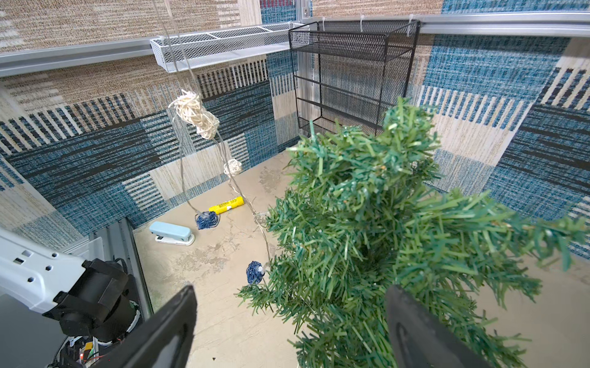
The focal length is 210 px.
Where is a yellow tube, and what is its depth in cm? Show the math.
Location: (226, 206)
Edge pixels: (213, 211), (243, 200)
Apparent span = √((243 − 213)² + (211 − 200)²) = 32 px
Actual span ≈ 9.0 cm
Distance = focal length × actual span / apparent span = 210 × 9.0 / 32 = 59.1 cm
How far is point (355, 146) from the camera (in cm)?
12.6
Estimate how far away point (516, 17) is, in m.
0.359
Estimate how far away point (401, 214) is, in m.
0.150
